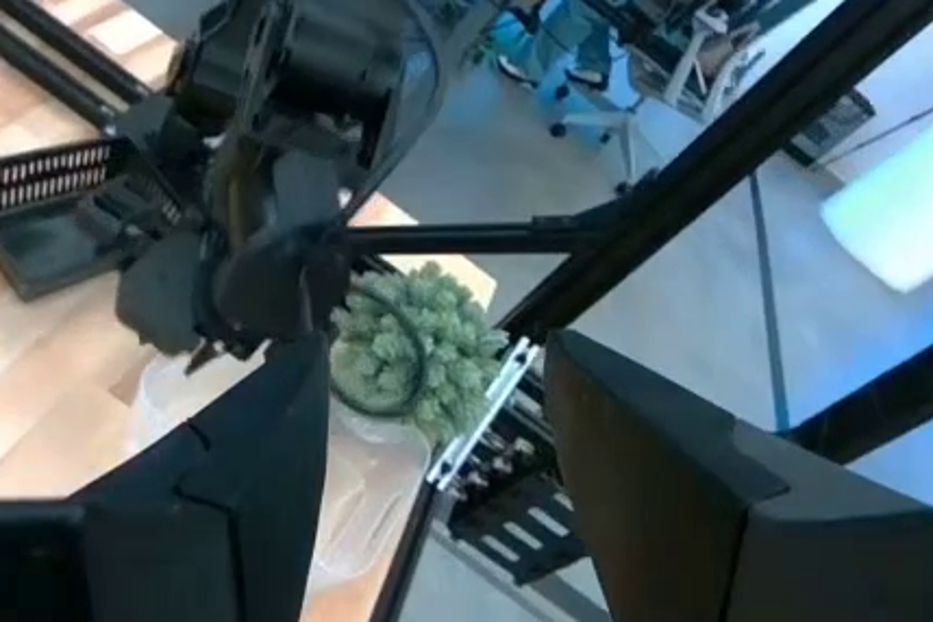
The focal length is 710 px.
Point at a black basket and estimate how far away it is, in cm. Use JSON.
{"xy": [72, 205], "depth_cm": 60.9}
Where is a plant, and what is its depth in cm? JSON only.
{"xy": [416, 353], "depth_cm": 53.8}
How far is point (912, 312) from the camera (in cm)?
438.9
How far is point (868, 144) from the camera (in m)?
4.459
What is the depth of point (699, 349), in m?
2.807
